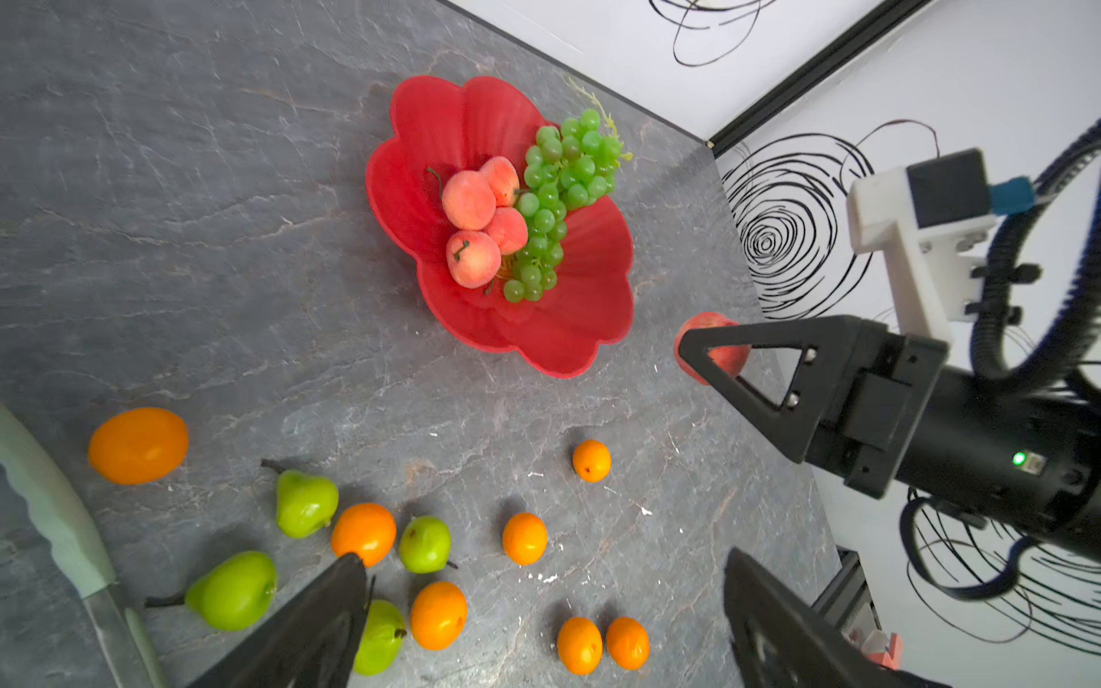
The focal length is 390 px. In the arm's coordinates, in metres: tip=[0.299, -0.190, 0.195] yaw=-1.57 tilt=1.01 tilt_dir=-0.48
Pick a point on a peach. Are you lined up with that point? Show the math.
Peach: at (468, 194)
Spot straight below the gripper: (375, 537)
Gap right in the picture ≈ 0.027 m
Gap up in the picture ≈ 0.219 m
Picture right, in the arm's axes = (cos(yaw), sin(yaw)) = (cos(-1.57), sin(-1.57)) = (0.001, -1.000)
Picture up, in the arm's axes = (-sin(yaw), cos(yaw)) = (1.000, 0.001)
Move = gap right × picture right + gap up × picture up = 0.027 × (0.001, -1.000) + 0.219 × (1.000, 0.001) = (0.219, -0.027) m
Target = tip + move = (0.299, -0.190) + (0.219, -0.027) = (0.518, -0.217) m
Length of the move = √(0.219² + (-0.027)²) = 0.221 m
Lined up (within 0.02 m)? 0.221 ≥ 0.02, so no
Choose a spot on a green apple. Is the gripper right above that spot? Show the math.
Green apple: at (426, 538)
Spot straight below the gripper: (375, 537)
Gap right in the picture ≈ 0.030 m
Gap up in the picture ≈ -0.002 m
Picture right, in the arm's axes = (cos(yaw), sin(yaw)) = (cos(-1.57), sin(-1.57)) = (0.001, -1.000)
Picture up, in the arm's axes = (-sin(yaw), cos(yaw)) = (1.000, 0.001)
Move = gap right × picture right + gap up × picture up = 0.030 × (0.001, -1.000) + (-0.002) × (1.000, 0.001) = (-0.002, -0.030) m
Target = tip + move = (0.299, -0.190) + (-0.002, -0.030) = (0.297, -0.220) m
Length of the move = √((-0.002)² + (-0.030)²) = 0.030 m
Lined up (within 0.02 m)? 0.030 ≥ 0.02, so no
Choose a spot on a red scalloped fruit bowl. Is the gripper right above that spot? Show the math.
Red scalloped fruit bowl: at (456, 125)
Spot straight below the gripper: (375, 537)
Gap right in the picture ≈ 0.019 m
Gap up in the picture ≈ 0.299 m
Picture right, in the arm's axes = (cos(yaw), sin(yaw)) = (cos(-1.57), sin(-1.57)) = (0.001, -1.000)
Picture up, in the arm's axes = (-sin(yaw), cos(yaw)) = (1.000, 0.001)
Move = gap right × picture right + gap up × picture up = 0.019 × (0.001, -1.000) + 0.299 × (1.000, 0.001) = (0.299, -0.019) m
Target = tip + move = (0.299, -0.190) + (0.299, -0.019) = (0.598, -0.209) m
Length of the move = √(0.299² + (-0.019)²) = 0.300 m
Lined up (within 0.02 m)? 0.300 ≥ 0.02, so no
